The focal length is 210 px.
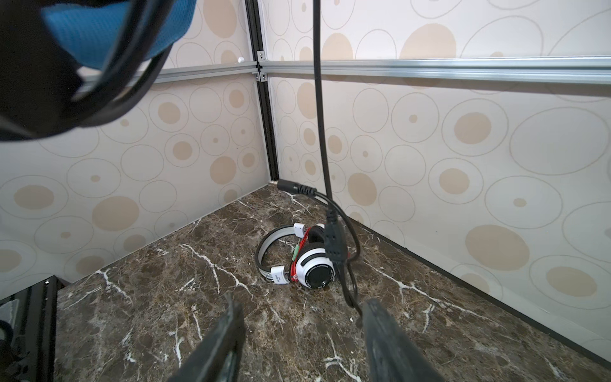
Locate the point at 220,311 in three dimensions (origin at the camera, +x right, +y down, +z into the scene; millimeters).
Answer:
(-187, 256, 474)

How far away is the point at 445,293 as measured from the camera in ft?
1.578

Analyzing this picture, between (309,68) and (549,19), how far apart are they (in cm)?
45.2

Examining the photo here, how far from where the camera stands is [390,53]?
0.465m

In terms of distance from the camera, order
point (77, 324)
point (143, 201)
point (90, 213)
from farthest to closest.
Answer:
point (143, 201) → point (90, 213) → point (77, 324)

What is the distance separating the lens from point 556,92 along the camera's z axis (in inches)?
12.60

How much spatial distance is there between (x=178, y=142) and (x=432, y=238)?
788mm

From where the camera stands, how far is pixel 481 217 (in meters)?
0.457

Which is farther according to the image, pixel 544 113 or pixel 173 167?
pixel 173 167

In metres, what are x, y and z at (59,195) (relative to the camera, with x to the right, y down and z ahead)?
(-0.611, 0.018, 0.533)

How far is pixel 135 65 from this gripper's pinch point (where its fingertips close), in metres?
0.112

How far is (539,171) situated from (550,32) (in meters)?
0.198

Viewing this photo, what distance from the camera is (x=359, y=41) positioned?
1.648 ft

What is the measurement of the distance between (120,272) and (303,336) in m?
0.515

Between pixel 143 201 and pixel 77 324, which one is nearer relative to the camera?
pixel 77 324

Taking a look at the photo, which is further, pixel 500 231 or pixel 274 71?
pixel 274 71

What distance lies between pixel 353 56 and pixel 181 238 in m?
0.690

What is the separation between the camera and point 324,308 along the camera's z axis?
0.468 meters

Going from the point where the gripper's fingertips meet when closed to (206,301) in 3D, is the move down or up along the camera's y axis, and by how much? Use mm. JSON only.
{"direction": "down", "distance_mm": 194}

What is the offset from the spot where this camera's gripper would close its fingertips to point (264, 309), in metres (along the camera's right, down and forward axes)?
(-0.088, 0.201, 0.378)

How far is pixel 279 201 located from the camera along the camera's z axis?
804 mm

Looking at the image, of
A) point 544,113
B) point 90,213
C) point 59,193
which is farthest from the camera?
point 90,213

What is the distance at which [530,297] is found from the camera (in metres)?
0.442

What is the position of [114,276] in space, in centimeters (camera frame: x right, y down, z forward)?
(-50.4, 21.7, 56.5)

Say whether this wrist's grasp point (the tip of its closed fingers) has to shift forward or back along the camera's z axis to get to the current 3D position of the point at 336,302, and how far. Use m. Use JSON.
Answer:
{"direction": "forward", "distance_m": 0.383}

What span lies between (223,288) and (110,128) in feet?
1.595

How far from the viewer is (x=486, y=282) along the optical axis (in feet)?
1.624
